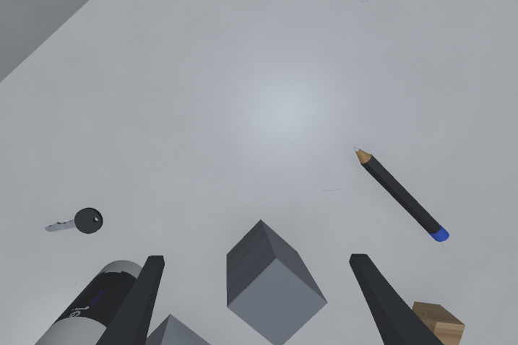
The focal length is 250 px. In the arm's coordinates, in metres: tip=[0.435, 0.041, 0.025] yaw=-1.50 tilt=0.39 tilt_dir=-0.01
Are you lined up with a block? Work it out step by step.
Block: pixel (270, 285)
Spot straight below the gripper: (243, 206)
Error right in the image ≈ 0.010 m
Error up in the image ≈ -0.027 m
Image right, in the arm's axes = (cos(yaw), sin(yaw)) = (cos(-1.50), sin(-1.50)) = (0.071, -0.997)
Image up, in the arm's axes = (-sin(yaw), cos(yaw)) = (0.997, 0.071)
Move = error right × image right + error up × image up = 0.010 × (0.071, -0.997) + (-0.027) × (0.997, 0.071) = (-0.026, -0.012) m
Goal = tip + move = (0.435, 0.041) + (-0.026, -0.012) = (0.409, 0.029) m
Distance to move = √((-0.026)² + (-0.012)²) = 0.029 m
Lined up (within 0.02 m)? 0.029 ≥ 0.02, so no
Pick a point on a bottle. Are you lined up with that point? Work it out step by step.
Bottle: pixel (93, 307)
Spot straight below the gripper: (243, 206)
Error right in the image ≈ -0.095 m
Error up in the image ≈ -0.043 m
Image right, in the arm's axes = (cos(yaw), sin(yaw)) = (cos(-1.50), sin(-1.50)) = (0.071, -0.997)
Image up, in the arm's axes = (-sin(yaw), cos(yaw)) = (0.997, 0.071)
Move = error right × image right + error up × image up = -0.095 × (0.071, -0.997) + (-0.043) × (0.997, 0.071) = (-0.050, 0.092) m
Goal = tip + move = (0.435, 0.041) + (-0.050, 0.092) = (0.385, 0.133) m
Distance to move = √((-0.050)² + 0.092²) = 0.105 m
Lined up (within 0.02 m)? 0.105 ≥ 0.02, so no
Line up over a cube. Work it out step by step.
Cube: pixel (440, 322)
Spot straight below the gripper: (243, 206)
Error right in the image ≈ 0.150 m
Error up in the image ≈ -0.090 m
Image right, in the arm's axes = (cos(yaw), sin(yaw)) = (cos(-1.50), sin(-1.50)) = (0.071, -0.997)
Image up, in the arm's axes = (-sin(yaw), cos(yaw)) = (0.997, 0.071)
Move = error right × image right + error up × image up = 0.150 × (0.071, -0.997) + (-0.090) × (0.997, 0.071) = (-0.079, -0.156) m
Goal = tip + move = (0.435, 0.041) + (-0.079, -0.156) = (0.356, -0.115) m
Distance to move = √((-0.079)² + (-0.156)²) = 0.175 m
Lined up before the move (within 0.02 m)? 0.175 ≥ 0.02, so no
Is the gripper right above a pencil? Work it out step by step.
Pencil: pixel (402, 195)
Spot straight below the gripper: (243, 206)
Error right in the image ≈ 0.120 m
Error up in the image ≈ 0.009 m
Image right, in the arm's axes = (cos(yaw), sin(yaw)) = (cos(-1.50), sin(-1.50)) = (0.071, -0.997)
Image up, in the arm's axes = (-sin(yaw), cos(yaw)) = (0.997, 0.071)
Move = error right × image right + error up × image up = 0.120 × (0.071, -0.997) + 0.009 × (0.997, 0.071) = (0.017, -0.119) m
Goal = tip + move = (0.435, 0.041) + (0.017, -0.119) = (0.452, -0.078) m
Distance to move = √(0.017² + (-0.119)²) = 0.120 m
Lined up (within 0.02 m)? 0.120 ≥ 0.02, so no
